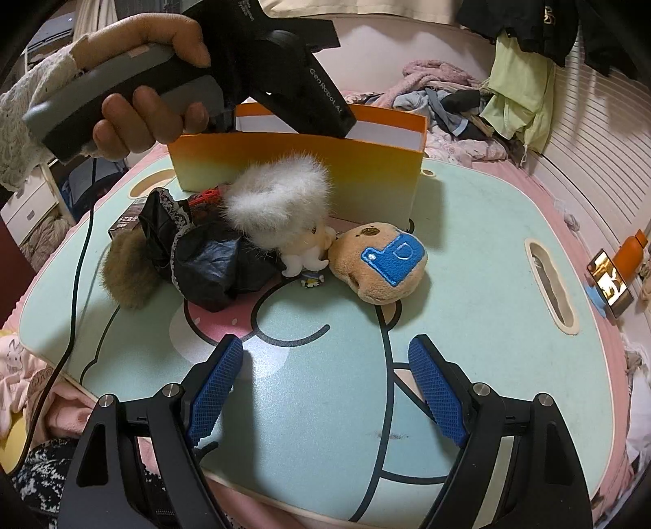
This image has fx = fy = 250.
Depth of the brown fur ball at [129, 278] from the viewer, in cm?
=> 12.1 cm
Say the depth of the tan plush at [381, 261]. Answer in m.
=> 0.121 m
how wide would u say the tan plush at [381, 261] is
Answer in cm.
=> 4.8 cm
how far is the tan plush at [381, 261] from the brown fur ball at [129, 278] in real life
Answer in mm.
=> 149 mm
